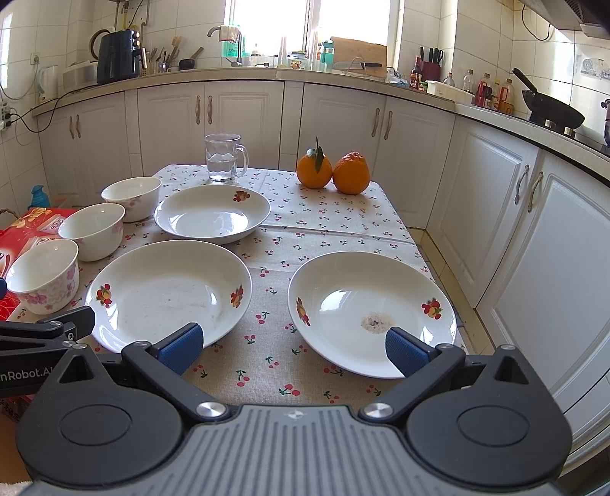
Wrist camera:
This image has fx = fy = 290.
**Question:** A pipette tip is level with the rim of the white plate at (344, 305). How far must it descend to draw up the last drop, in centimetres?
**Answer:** 2.5

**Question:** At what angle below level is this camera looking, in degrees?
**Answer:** 32

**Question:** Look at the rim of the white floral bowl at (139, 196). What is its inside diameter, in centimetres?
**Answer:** 10.2

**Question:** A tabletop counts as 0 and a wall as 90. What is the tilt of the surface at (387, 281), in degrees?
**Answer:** 37

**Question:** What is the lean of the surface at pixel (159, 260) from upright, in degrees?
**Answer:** 52

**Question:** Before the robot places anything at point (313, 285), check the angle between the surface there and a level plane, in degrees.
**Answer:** 40

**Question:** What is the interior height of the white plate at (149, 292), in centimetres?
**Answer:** 2.6

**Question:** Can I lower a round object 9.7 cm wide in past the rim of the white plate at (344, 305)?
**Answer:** yes

